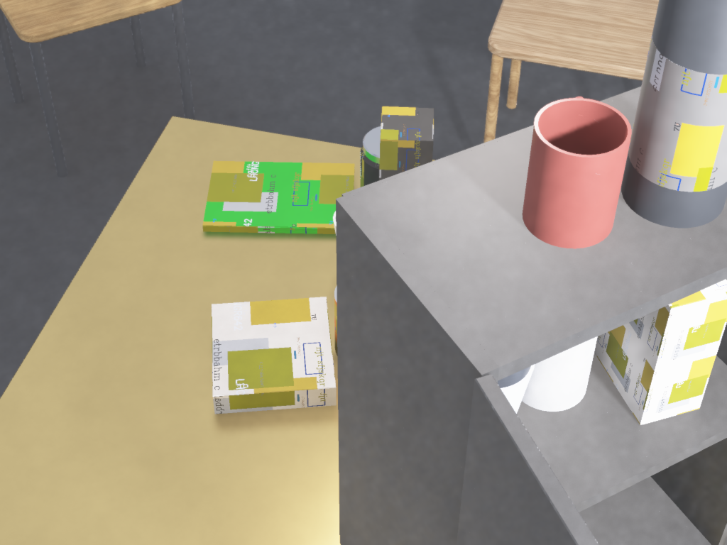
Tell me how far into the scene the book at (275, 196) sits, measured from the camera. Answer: 1.83 metres
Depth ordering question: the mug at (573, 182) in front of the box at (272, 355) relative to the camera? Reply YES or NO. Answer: YES
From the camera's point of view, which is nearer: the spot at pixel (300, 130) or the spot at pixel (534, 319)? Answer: the spot at pixel (534, 319)
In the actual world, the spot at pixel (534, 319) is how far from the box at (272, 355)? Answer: 0.68 metres
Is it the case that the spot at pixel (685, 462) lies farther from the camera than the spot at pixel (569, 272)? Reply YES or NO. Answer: YES
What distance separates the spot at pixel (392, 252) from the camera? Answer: 1.00 metres
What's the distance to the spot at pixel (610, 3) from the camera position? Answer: 3.10 metres
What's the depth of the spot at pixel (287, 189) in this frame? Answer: 1.84 metres
